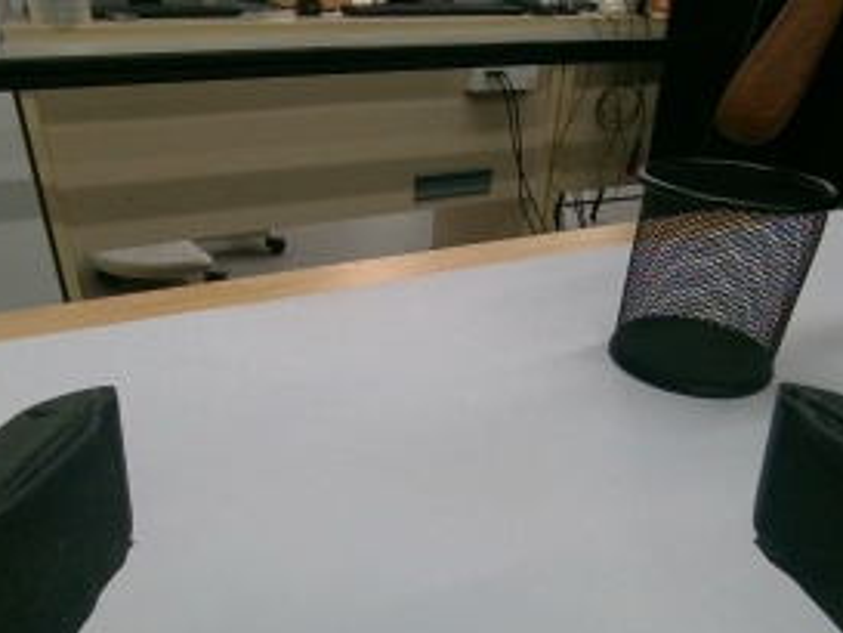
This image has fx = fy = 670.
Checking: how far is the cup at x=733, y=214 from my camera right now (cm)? Around 28.8 centimeters.
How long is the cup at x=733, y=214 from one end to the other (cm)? It's 12.2 centimeters long.
